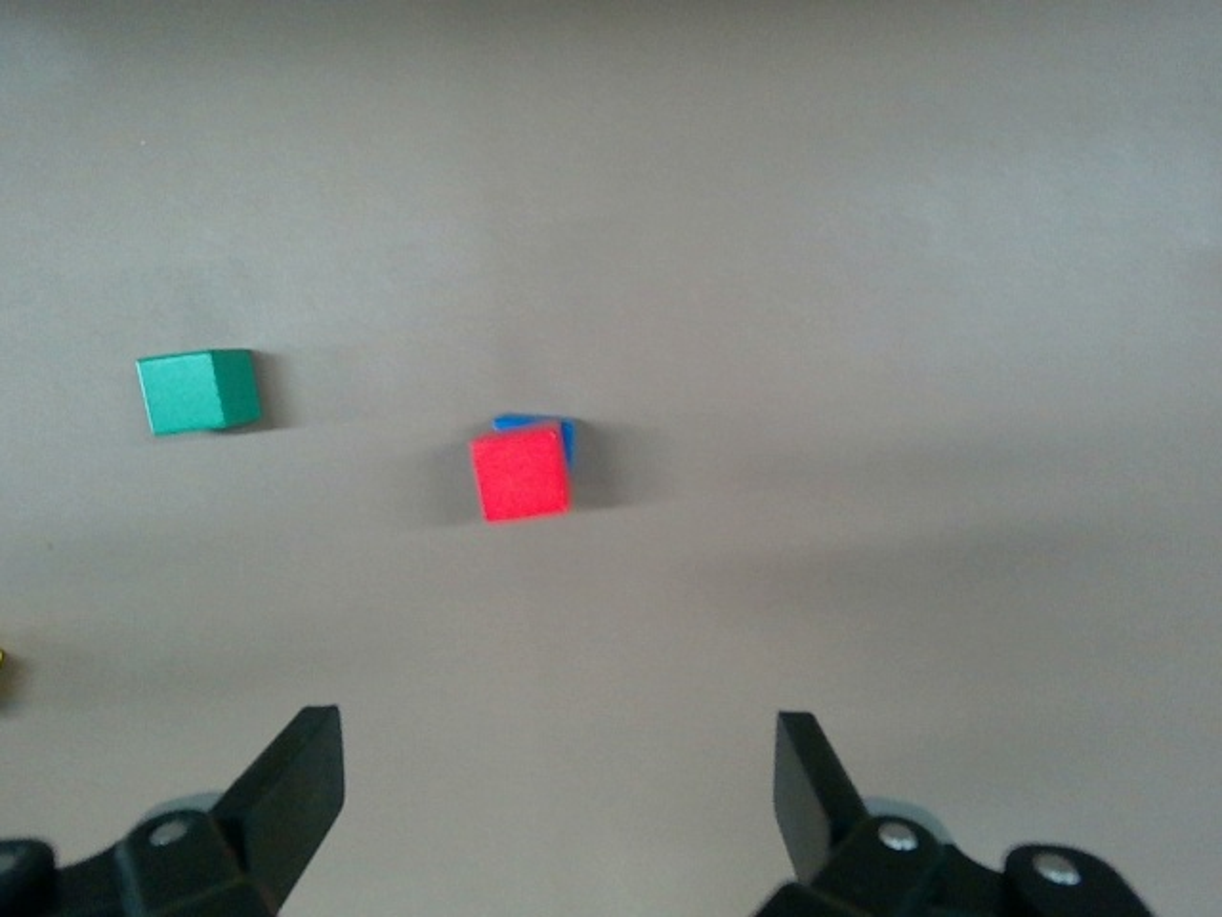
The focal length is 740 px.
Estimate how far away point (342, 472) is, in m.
0.526
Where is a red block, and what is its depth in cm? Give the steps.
Pixel: (522, 472)
Endpoints: (477, 482), (567, 466)
Size in pixels = √((567 - 477)² + (482 - 466)²) = 91 px
True size ≈ 5.3 cm
Distance = focal length · true size / size in pixels = 740 · 5.3 / 91 = 43.1 cm
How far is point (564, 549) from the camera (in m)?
0.535
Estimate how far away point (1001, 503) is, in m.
0.530
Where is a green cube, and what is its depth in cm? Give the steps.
Pixel: (197, 390)
Endpoints: (195, 353), (204, 433)
Size in pixels = √((204 - 195)² + (433 - 353)²) = 81 px
True size ≈ 5.1 cm
Distance = focal length · true size / size in pixels = 740 · 5.1 / 81 = 46.6 cm
